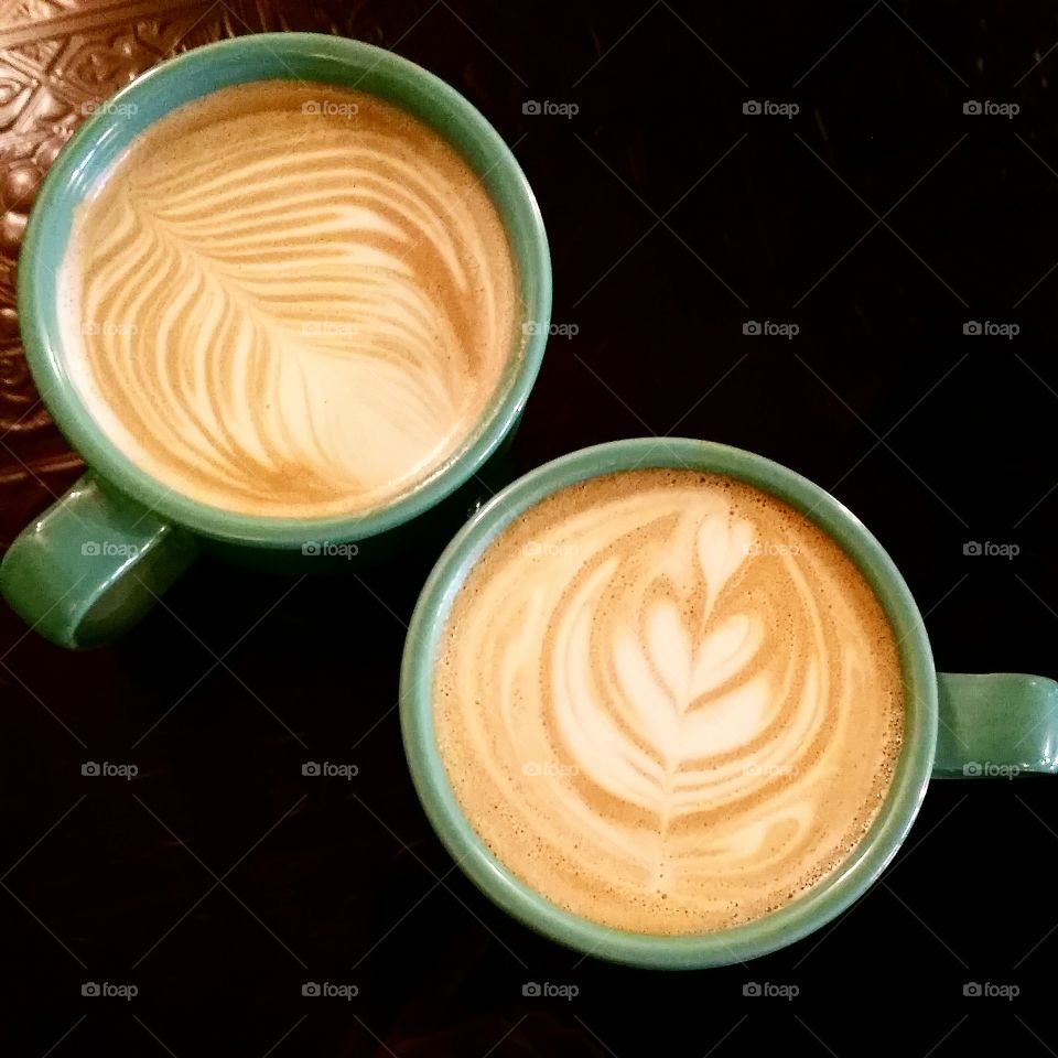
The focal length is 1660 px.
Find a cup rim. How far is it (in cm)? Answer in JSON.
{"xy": [594, 931], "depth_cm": 27.4}
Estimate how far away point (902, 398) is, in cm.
34.4
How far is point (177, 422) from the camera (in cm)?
31.0
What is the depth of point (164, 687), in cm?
33.0
